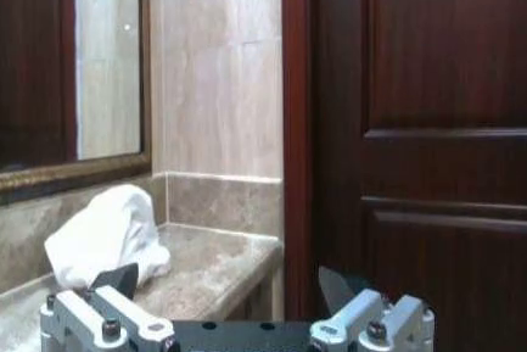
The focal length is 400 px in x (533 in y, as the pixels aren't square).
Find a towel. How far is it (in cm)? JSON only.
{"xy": [107, 236], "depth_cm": 75.6}
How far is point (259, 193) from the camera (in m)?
1.111
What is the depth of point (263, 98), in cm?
111.9
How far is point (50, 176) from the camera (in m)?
0.822
